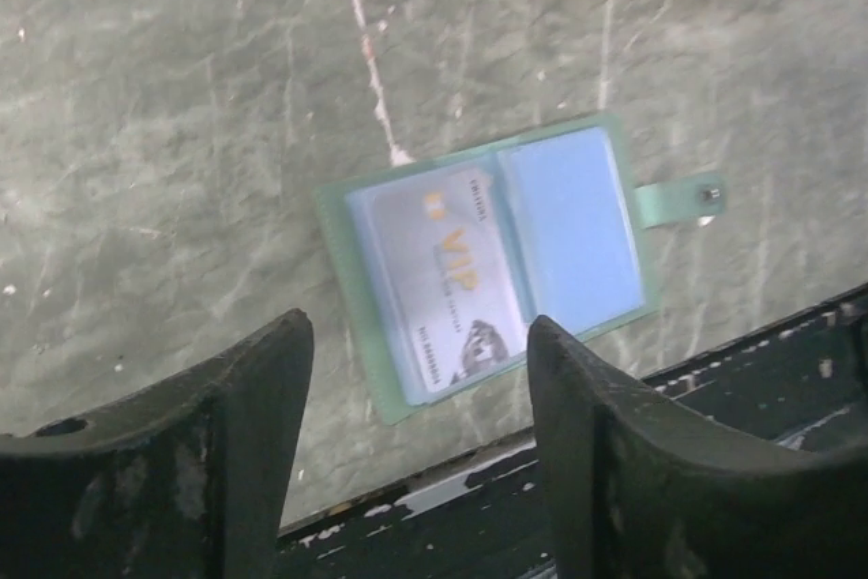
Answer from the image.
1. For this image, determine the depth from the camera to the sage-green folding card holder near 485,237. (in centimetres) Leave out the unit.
26.0
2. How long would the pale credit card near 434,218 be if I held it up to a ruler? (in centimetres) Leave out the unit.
8.8
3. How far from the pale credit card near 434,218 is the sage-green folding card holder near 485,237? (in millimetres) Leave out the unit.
27
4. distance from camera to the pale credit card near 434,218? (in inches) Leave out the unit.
9.8
